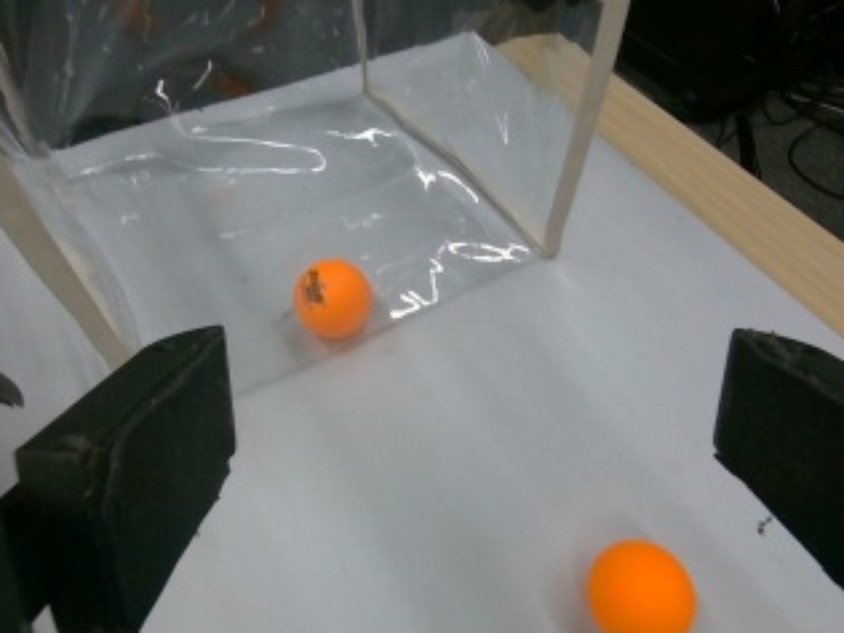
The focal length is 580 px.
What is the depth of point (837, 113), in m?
1.531
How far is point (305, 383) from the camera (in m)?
0.297
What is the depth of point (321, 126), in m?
0.415
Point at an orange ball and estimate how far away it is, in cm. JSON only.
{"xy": [642, 588], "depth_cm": 21.2}
